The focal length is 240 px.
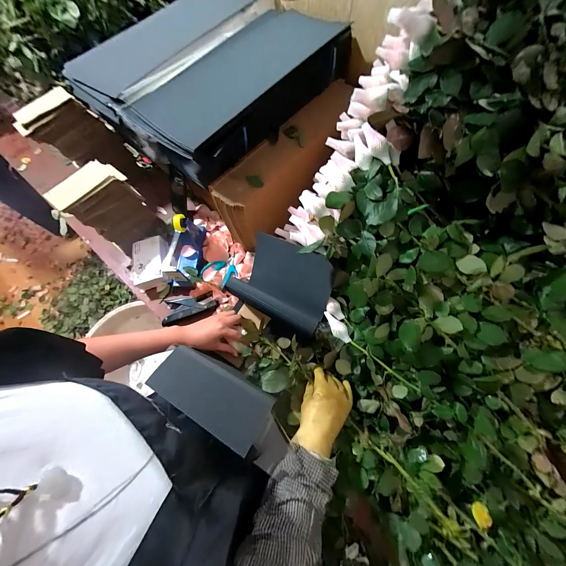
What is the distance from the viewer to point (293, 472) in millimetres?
373

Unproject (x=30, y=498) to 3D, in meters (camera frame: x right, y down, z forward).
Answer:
(-0.162, 0.138, 0.152)

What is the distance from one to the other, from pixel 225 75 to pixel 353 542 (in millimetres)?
1776

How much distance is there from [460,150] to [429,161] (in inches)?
1.93

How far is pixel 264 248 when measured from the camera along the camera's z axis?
572mm

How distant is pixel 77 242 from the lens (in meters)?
1.887

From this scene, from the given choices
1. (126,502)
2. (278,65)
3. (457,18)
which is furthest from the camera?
(278,65)

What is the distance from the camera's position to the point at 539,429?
1.489 ft

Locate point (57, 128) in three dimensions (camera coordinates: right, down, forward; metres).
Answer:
(-0.603, -0.412, 0.634)

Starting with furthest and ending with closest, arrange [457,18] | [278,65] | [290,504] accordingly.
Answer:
[278,65] > [457,18] > [290,504]

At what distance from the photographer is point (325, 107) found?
27.70 inches

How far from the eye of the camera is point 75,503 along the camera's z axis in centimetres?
16.3

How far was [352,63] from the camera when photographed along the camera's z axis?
0.702m

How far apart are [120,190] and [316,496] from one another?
2.603 feet

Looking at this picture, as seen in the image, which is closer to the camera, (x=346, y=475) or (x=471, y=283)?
(x=471, y=283)

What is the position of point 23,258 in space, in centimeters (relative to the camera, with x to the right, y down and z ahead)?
(-201.9, -19.3, 184.8)

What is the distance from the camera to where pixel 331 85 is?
0.705 m

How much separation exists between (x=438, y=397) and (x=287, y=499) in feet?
1.193

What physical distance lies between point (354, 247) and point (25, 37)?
143.1cm

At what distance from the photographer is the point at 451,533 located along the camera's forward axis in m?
0.436

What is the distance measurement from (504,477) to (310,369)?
1.363ft

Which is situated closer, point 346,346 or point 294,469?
point 294,469

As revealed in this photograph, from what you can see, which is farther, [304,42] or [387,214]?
[304,42]
